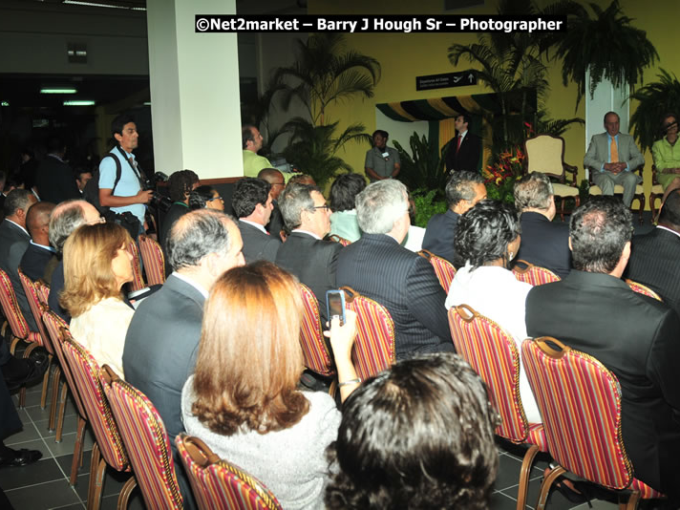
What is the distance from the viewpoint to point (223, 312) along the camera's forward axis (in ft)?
5.52

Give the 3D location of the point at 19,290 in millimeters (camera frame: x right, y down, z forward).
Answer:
(-2128, 238, 4550)

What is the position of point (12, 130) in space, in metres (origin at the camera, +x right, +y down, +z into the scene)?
(-7.91, -3.01, 16.57)

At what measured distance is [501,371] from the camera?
2491 millimetres

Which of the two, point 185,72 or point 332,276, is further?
point 185,72

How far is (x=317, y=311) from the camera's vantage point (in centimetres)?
335

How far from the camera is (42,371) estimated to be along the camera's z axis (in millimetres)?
4096

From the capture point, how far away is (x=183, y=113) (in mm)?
6869

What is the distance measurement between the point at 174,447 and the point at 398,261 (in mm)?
1311

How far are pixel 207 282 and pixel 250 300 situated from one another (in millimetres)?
929

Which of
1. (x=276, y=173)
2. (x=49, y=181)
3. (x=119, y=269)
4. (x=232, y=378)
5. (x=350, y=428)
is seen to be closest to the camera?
(x=350, y=428)

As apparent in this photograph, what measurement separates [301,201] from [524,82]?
791cm

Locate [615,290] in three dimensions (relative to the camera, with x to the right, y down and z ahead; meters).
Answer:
(0.94, 0.12, 2.34)

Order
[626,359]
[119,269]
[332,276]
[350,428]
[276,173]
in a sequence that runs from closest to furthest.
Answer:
[350,428] → [626,359] → [119,269] → [332,276] → [276,173]

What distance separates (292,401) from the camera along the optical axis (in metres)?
1.65

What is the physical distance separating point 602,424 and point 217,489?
4.22 ft

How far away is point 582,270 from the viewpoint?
2.51m

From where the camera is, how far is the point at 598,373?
2020mm

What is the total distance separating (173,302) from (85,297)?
55 cm

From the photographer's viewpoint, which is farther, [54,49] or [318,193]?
[54,49]

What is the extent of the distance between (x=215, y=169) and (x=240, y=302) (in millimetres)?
5639

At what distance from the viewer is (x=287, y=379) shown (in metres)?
1.67

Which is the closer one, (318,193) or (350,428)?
(350,428)
